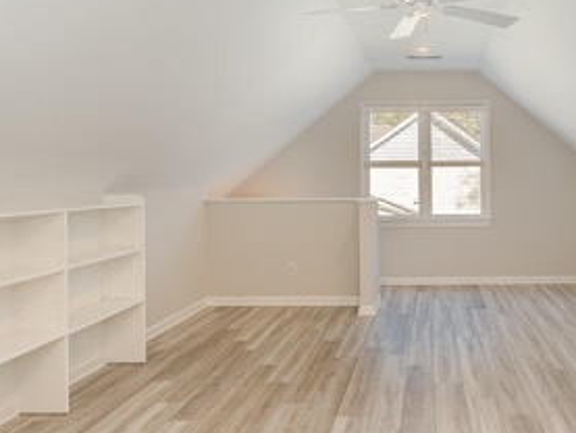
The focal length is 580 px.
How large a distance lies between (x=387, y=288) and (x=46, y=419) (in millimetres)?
4104

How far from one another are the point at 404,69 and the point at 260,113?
2347 millimetres

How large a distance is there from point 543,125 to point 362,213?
280 cm

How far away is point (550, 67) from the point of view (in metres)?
4.52

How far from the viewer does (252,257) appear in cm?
624

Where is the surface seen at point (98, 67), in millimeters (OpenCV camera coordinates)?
(-861, -727, 3082)

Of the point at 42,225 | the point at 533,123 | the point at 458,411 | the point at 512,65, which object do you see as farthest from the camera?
the point at 533,123

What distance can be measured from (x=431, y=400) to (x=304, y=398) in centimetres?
74

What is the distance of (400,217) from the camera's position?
23.3ft

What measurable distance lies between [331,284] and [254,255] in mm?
842

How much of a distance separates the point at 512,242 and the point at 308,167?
2.69 metres

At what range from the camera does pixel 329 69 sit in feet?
18.9

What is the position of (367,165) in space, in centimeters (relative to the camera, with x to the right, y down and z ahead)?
(102, -64, 721)

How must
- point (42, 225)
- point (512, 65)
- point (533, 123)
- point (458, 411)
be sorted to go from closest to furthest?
point (458, 411), point (42, 225), point (512, 65), point (533, 123)

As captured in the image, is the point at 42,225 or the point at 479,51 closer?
the point at 42,225

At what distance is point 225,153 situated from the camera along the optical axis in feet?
18.7

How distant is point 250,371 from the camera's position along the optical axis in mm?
4156

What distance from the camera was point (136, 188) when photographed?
16.3 feet

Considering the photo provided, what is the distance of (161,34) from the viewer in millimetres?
3229

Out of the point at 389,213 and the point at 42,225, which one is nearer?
the point at 42,225

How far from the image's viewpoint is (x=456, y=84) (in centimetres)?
684

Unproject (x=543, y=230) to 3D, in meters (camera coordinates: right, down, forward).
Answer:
(3.13, 0.17, 6.65)

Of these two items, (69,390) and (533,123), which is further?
(533,123)
